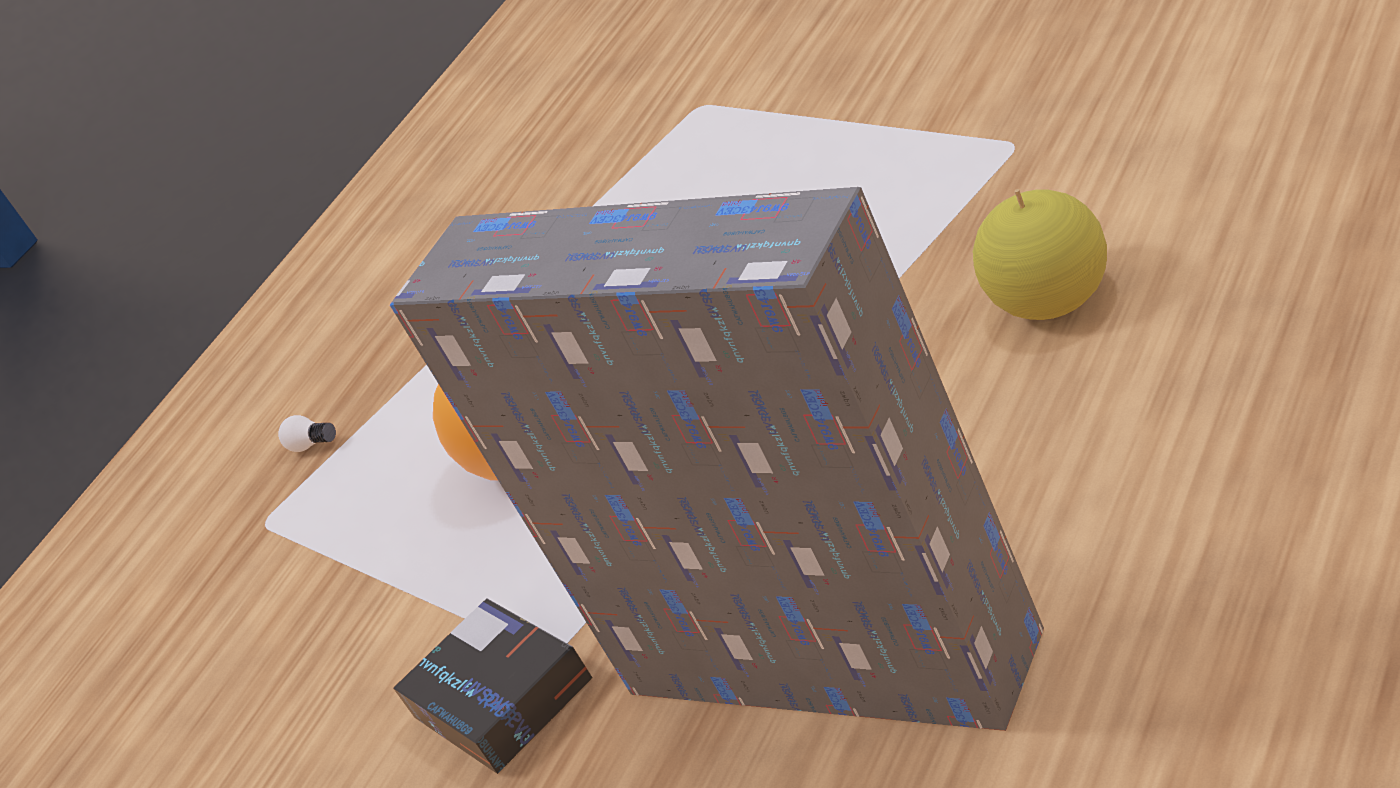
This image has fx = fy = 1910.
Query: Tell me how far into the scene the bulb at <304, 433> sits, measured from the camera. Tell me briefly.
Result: About 113.4 centimetres.
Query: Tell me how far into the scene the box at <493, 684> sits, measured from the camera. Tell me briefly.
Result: About 88.5 centimetres.
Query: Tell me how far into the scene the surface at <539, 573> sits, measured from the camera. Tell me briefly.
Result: About 97.3 centimetres.
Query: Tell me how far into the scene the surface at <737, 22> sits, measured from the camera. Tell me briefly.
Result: About 135.6 centimetres.
